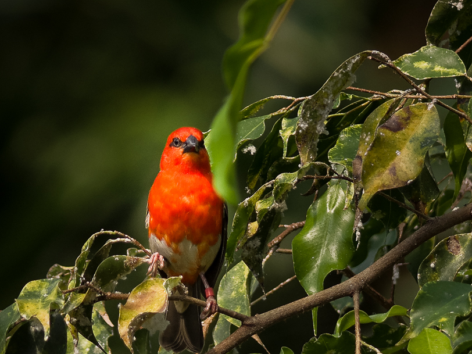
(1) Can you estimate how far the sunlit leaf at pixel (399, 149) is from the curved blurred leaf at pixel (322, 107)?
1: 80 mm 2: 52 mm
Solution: 2
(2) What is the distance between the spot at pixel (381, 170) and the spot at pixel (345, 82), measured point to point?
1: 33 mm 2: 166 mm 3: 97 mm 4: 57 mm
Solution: 4
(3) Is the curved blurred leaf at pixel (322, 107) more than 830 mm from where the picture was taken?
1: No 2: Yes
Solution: 1
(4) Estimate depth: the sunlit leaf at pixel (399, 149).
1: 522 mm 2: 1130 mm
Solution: 1
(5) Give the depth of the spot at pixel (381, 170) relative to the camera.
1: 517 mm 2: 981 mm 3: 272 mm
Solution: 1
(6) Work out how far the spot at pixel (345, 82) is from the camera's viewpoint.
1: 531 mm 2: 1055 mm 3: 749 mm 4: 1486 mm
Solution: 1
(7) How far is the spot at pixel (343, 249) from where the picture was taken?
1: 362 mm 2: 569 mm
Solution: 2
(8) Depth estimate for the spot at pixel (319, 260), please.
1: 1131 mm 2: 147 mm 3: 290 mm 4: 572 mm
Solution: 4
